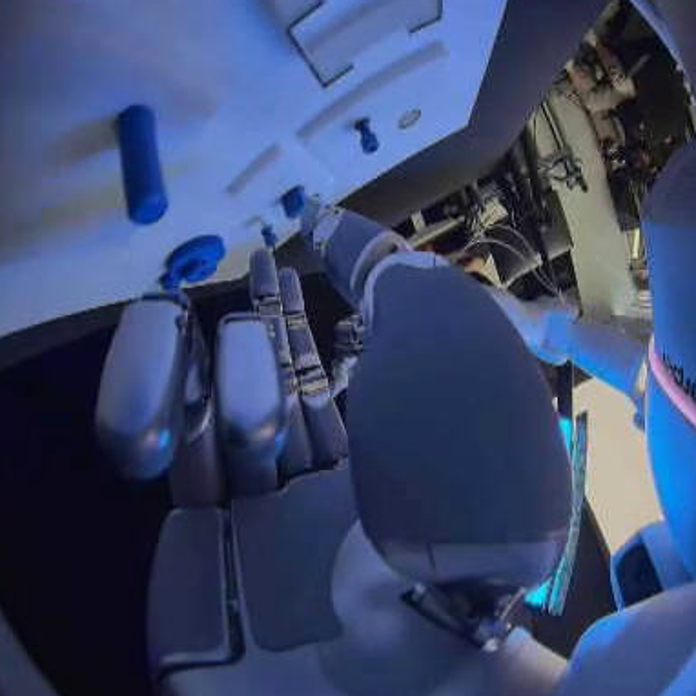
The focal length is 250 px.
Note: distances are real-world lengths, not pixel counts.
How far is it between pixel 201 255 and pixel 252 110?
131 millimetres

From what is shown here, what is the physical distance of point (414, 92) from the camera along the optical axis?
0.140 meters

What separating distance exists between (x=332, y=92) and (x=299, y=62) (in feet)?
0.114

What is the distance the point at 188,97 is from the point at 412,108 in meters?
0.167

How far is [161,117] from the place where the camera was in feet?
0.244

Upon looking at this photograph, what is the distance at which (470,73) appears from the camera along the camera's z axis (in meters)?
0.138

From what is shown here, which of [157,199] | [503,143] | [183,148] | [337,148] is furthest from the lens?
[503,143]

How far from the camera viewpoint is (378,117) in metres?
0.153

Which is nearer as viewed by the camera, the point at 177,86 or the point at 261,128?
the point at 177,86

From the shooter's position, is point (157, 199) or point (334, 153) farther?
point (334, 153)

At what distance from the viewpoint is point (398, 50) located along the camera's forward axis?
0.100 m

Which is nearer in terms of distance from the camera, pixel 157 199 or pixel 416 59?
pixel 157 199

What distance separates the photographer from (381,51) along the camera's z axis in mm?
98

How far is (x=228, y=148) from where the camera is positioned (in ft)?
0.397

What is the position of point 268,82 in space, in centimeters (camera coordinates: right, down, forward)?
(-4.2, -10.8, 9.3)

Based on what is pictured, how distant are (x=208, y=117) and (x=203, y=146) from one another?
0.020 meters

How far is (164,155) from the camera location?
95 mm

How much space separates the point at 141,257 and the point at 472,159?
526mm

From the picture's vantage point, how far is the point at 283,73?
0.299 ft

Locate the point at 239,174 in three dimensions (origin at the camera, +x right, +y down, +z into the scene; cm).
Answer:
(-8.0, -9.9, 15.0)

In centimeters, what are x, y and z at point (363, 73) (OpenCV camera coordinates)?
(0.8, -13.3, 11.2)

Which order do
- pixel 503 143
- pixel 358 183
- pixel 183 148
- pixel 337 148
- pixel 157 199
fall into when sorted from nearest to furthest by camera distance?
pixel 157 199 → pixel 183 148 → pixel 337 148 → pixel 358 183 → pixel 503 143

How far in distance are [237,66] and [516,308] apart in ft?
1.655
